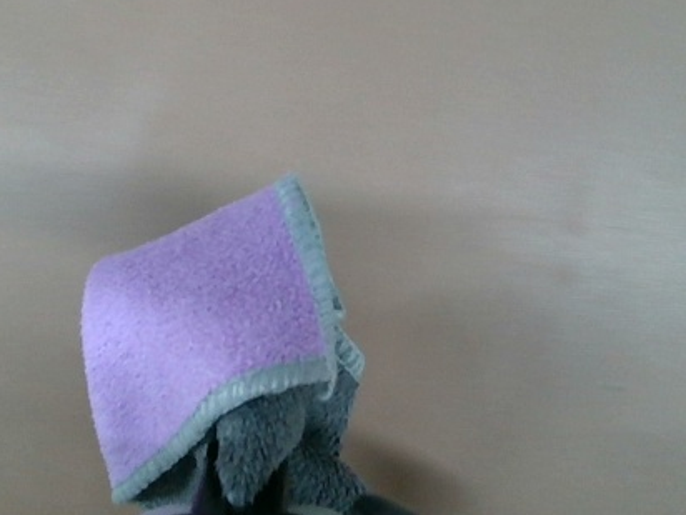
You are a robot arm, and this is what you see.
Can you tell if the towel located at (x=212, y=337) is closer to the camera than the spot at pixel (x=417, y=144)?
Answer:
yes
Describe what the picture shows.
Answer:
A gripper at the bottom edge holds a folded purple and grey cloth above a plain, light wood-toned surface.
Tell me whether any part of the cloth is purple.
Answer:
Yes, part of the cloth is purple.
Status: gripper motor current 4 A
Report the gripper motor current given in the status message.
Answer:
4 A
